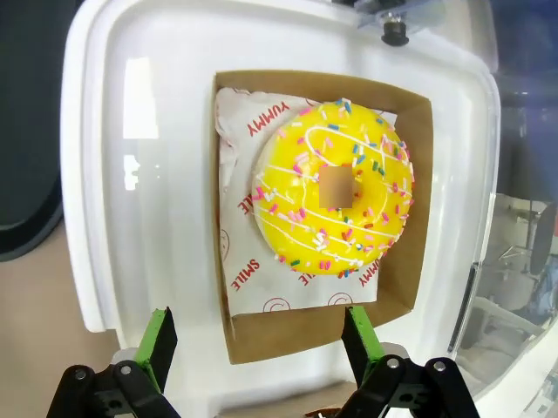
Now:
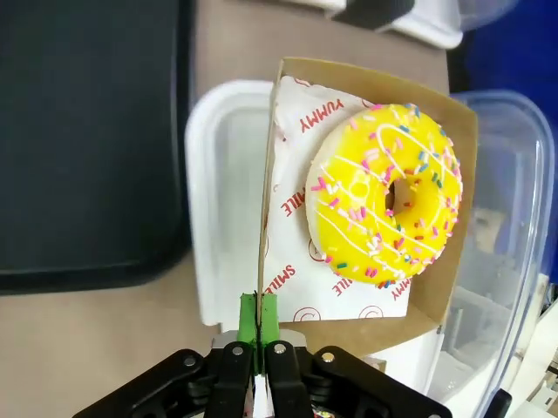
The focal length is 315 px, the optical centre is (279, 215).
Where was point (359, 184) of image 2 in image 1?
moved
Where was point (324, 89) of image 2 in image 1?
moved
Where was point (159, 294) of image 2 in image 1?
[41, 279]
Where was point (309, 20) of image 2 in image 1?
out of view
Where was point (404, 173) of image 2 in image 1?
moved
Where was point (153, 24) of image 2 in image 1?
out of view
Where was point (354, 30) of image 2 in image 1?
out of view
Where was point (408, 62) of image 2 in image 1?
out of view
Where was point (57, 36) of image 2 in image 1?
out of view
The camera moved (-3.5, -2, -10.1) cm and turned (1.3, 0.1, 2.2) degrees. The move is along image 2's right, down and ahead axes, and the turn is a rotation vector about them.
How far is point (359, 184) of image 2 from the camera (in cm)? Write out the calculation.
In image 1: it moved, so can't triangulate
Depth by eye ≈ 12.5 cm
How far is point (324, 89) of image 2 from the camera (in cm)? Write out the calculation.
In image 1: it moved, so can't triangulate
Depth by eye ≈ 14.1 cm
